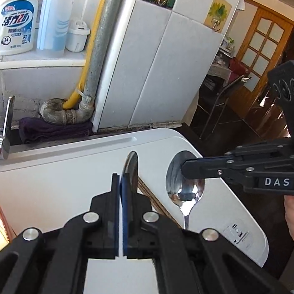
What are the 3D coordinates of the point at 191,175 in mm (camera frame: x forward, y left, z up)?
(185, -44, -28)

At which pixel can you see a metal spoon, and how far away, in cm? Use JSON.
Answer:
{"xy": [132, 167], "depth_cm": 13.2}

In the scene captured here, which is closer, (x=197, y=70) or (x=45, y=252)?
(x=45, y=252)

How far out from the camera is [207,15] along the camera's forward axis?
345 mm

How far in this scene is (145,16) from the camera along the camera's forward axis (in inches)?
11.24

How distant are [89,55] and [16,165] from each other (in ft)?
0.81

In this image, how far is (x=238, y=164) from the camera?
0.15 m

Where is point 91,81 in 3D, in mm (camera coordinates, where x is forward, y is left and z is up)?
(354, 108, 130)

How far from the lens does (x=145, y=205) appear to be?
9.9 centimetres

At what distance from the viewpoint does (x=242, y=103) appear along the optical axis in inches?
121.05

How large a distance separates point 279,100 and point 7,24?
44.5 centimetres

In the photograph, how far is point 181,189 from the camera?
0.19m

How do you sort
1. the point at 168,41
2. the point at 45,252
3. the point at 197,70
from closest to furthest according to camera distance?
1. the point at 45,252
2. the point at 168,41
3. the point at 197,70

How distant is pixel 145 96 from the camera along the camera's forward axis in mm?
444

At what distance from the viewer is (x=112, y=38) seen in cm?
30.4

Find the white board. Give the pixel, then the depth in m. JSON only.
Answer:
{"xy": [60, 178], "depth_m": 0.272}

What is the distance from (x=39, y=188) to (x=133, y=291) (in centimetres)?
19.6

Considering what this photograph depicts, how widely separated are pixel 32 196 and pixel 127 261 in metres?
0.16

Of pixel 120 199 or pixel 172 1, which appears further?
pixel 172 1
